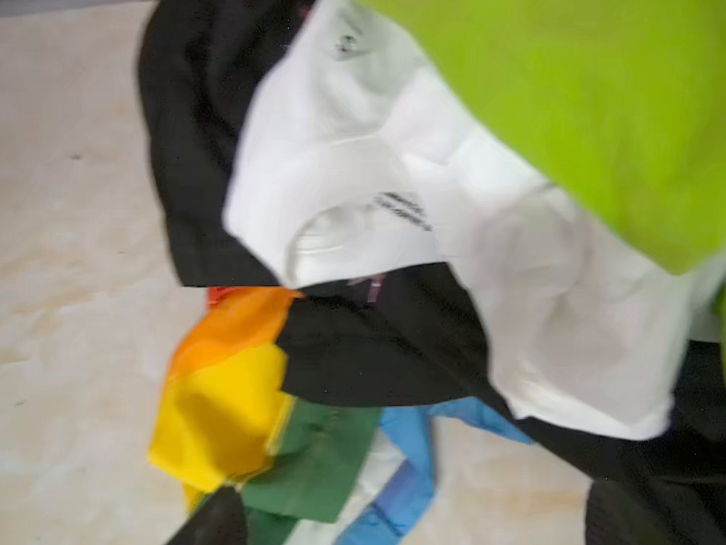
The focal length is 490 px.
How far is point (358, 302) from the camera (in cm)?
22.3
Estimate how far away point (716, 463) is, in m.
0.191
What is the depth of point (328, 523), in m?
0.215
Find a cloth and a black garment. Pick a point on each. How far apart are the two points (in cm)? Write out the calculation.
Cloth: pixel (361, 132), depth ≈ 19.1 cm
Black garment: pixel (225, 20), depth ≈ 24.0 cm
Difference in the image plane ≈ 9.5 cm
Depth difference = 24.0 - 19.1 = 4.9 cm
Straight-line distance = √(difference in the image plane² + depth difference²) = √(9.5² + 4.9²) = 10.7 cm
